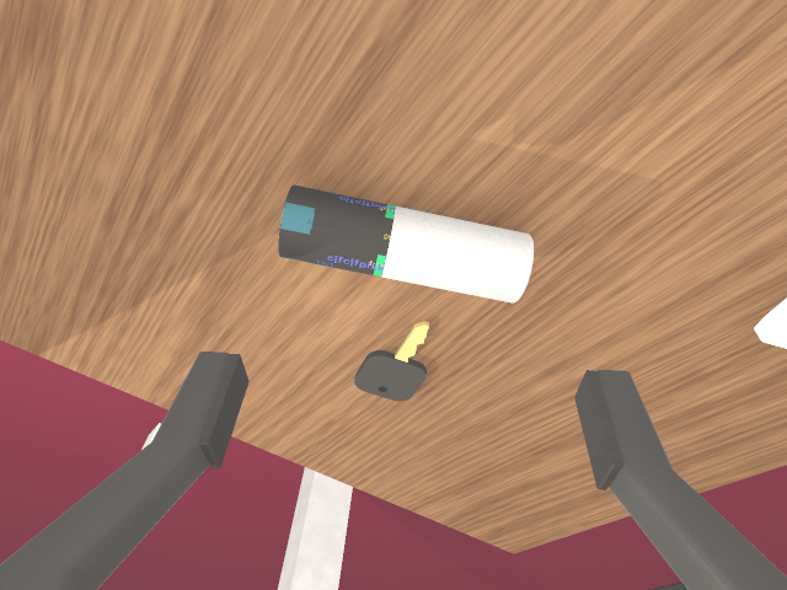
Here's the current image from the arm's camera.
How far must I translate sideways so my jaws align with the battery at (405, 245)?
Answer: 3mm left, roughly.
Which direction and how far sideways to align the fingertips with the key at (394, 369)?
Answer: My estimate is 7mm left.
gripper to pixel (352, 385): go left or go right?
Answer: My answer: left.
Current distance from fingertips to pixel (670, 354)?
Answer: 112mm in a straight line.
